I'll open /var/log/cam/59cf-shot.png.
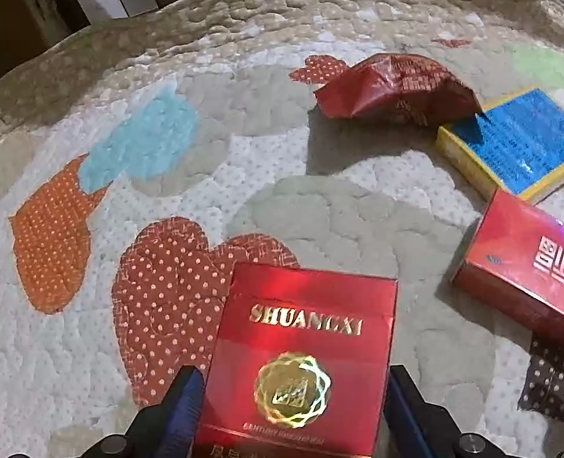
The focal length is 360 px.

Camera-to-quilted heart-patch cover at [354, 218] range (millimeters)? 154
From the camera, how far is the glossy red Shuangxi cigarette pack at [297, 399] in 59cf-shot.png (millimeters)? 96
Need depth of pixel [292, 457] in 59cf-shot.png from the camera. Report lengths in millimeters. 88
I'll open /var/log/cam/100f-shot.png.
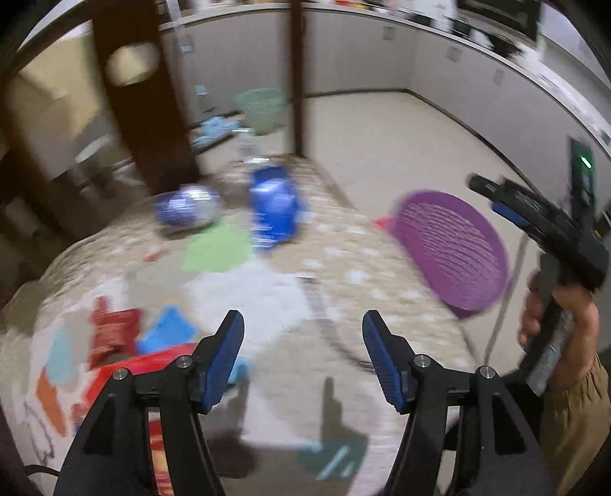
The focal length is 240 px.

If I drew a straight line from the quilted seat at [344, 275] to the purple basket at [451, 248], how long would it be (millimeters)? 290
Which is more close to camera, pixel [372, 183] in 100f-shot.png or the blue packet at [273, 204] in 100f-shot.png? blue packet at [273, 204] in 100f-shot.png
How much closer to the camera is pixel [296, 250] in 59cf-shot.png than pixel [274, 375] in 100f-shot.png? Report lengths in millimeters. 37
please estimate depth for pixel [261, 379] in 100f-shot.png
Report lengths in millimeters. 184
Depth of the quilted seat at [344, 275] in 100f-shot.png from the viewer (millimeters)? 238
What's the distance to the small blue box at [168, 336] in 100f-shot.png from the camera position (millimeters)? 186
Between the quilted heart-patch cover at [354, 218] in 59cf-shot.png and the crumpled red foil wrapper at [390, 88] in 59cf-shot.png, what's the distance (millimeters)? 60
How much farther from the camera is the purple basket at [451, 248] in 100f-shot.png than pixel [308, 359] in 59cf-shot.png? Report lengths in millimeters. 289
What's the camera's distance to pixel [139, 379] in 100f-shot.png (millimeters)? 61
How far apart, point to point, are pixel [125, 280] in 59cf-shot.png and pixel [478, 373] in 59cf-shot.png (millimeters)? 157
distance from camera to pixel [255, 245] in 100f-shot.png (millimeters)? 260
